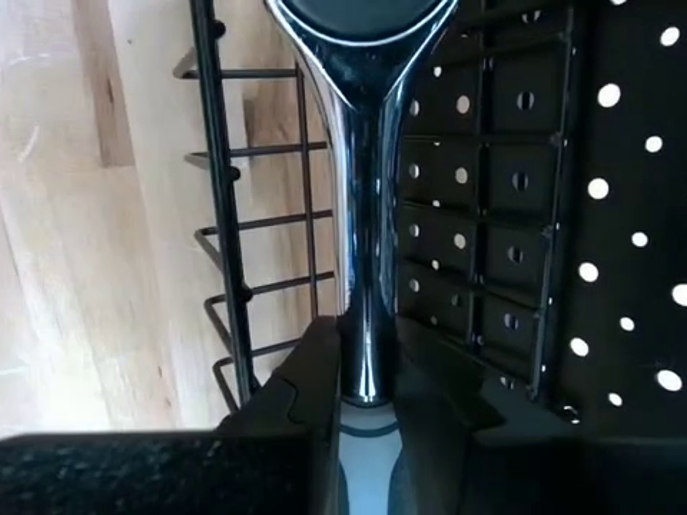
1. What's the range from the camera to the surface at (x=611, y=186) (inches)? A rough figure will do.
6 in.
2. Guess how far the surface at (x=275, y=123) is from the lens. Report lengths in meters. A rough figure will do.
0.17 m.
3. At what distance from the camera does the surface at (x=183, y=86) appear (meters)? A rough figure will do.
0.15 m.
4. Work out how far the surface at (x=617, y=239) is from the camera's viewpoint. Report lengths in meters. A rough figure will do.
0.15 m.
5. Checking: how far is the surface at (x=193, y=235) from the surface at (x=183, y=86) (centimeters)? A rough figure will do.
5 cm.
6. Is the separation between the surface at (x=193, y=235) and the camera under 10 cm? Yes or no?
No.
